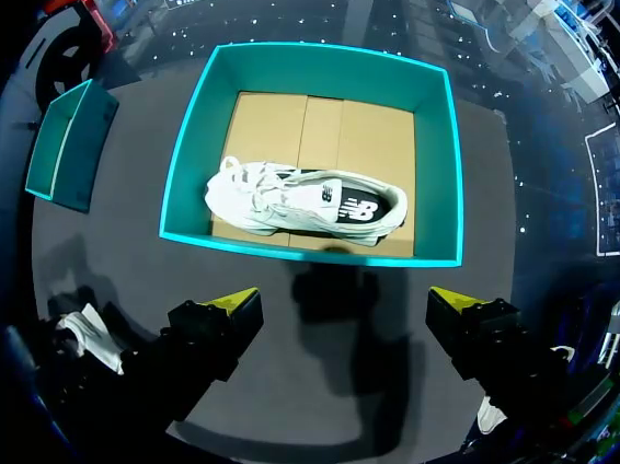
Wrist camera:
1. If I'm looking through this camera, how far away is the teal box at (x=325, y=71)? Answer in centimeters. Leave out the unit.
33.2
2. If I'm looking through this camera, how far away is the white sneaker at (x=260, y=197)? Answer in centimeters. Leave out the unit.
27.8
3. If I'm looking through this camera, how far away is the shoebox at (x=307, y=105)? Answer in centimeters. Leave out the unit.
40.1
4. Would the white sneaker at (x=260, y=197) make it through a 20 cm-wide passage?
Yes
